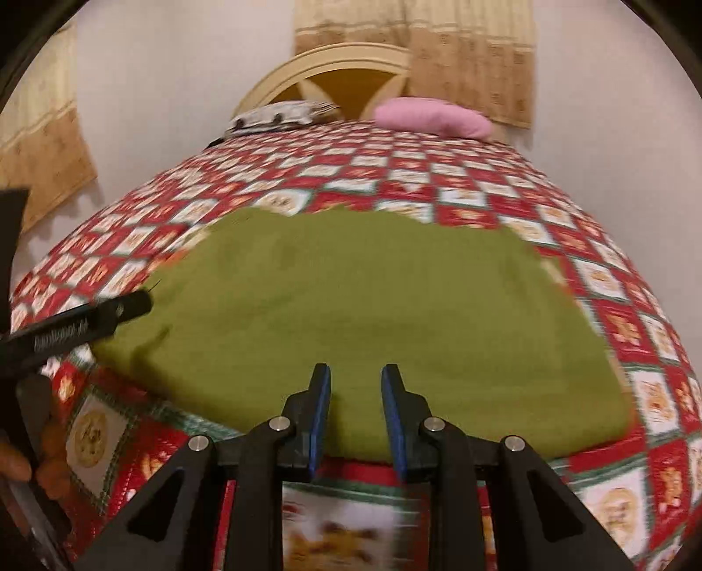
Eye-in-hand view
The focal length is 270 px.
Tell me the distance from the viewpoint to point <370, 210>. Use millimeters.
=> 353 mm or so.
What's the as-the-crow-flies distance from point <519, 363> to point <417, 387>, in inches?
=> About 2.9 in apart.
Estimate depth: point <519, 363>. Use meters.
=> Somewhere near 0.150 m.
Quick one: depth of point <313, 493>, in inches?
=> 4.3 in from the camera.
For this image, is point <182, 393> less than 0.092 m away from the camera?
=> No
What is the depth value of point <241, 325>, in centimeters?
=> Roughly 17.8 cm.
